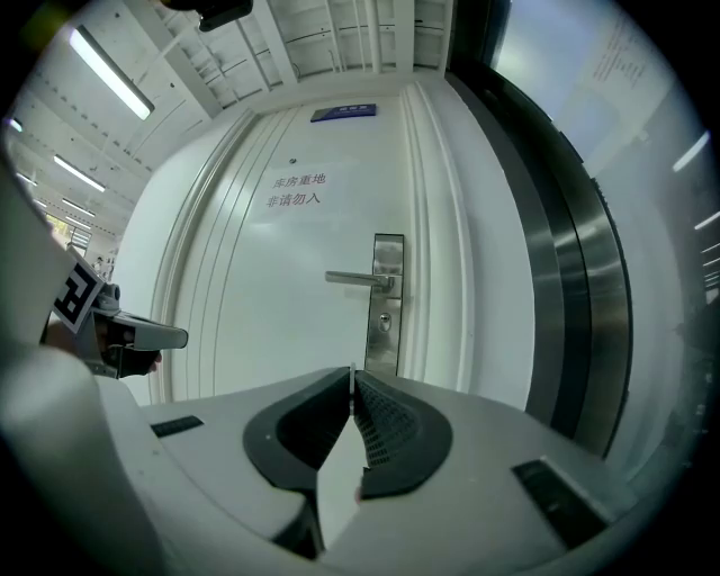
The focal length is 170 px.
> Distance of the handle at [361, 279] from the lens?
31.5 centimeters.
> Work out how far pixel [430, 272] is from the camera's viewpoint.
Roughly 33.3 centimeters.
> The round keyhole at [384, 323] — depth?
Roughly 34.9 centimeters.
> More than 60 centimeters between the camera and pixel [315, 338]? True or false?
false
